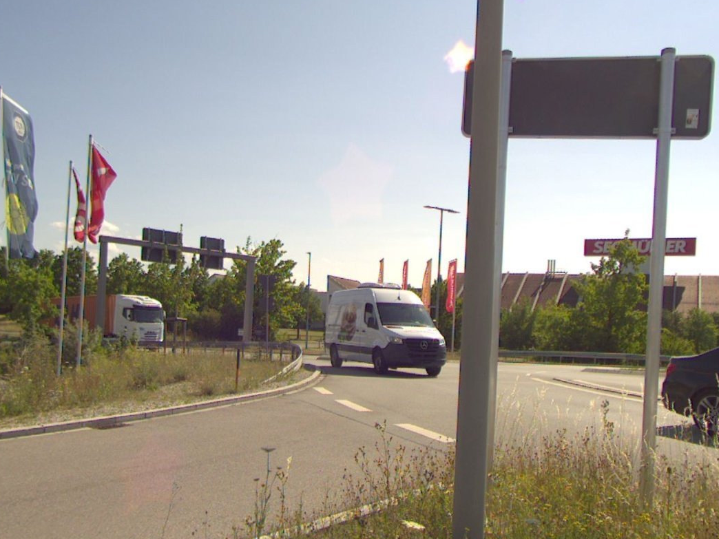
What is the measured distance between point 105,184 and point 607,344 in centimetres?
4165

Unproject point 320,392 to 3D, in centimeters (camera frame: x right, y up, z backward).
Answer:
(-76, -223, -1265)

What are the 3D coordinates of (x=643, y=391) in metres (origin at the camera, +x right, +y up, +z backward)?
(1.73, -0.73, -4.37)

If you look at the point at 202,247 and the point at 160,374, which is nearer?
the point at 160,374

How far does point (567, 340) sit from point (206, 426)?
155ft

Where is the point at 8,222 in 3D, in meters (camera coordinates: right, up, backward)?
(-9.15, 1.19, -16.85)

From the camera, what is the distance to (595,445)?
8.08m

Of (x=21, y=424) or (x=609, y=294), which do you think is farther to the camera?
(x=609, y=294)

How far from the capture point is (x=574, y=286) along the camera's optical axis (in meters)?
53.4

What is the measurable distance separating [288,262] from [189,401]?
57971 millimetres

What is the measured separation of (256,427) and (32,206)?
12574 mm

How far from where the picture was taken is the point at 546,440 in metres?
8.30

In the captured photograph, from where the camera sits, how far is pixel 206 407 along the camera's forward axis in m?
10.2

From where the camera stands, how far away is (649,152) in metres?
4.47

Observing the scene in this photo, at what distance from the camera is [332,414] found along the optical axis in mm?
9977

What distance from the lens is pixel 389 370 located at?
19.7 metres

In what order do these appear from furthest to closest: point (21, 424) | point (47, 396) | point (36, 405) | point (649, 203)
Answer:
1. point (47, 396)
2. point (36, 405)
3. point (21, 424)
4. point (649, 203)

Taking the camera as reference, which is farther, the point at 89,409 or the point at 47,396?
the point at 47,396

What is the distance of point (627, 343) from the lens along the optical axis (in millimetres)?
54098

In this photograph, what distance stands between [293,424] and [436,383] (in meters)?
7.24

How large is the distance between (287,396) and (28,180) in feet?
35.1

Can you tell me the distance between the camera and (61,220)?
23825mm

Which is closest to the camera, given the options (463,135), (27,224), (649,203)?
(463,135)
